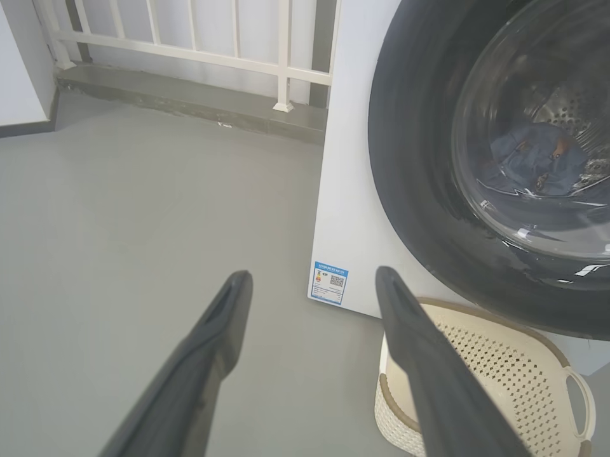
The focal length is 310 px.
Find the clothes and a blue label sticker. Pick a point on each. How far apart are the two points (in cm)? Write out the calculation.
Clothes: at (535, 158), depth ≈ 47.0 cm
Blue label sticker: at (328, 282), depth ≈ 58.0 cm
Difference in the image plane ≈ 38.1 cm
Depth difference = 58.0 - 47.0 = 11.0 cm
Distance = sqrt(difference in the image plane^2 + depth difference^2) = sqrt(38.1^2 + 11.0^2) = 39.7 cm
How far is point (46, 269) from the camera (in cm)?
62.1
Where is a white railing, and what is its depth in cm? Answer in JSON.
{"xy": [284, 49], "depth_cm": 99.0}
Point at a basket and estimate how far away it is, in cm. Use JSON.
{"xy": [488, 374], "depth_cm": 53.0}
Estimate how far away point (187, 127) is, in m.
1.219
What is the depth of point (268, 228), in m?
0.798
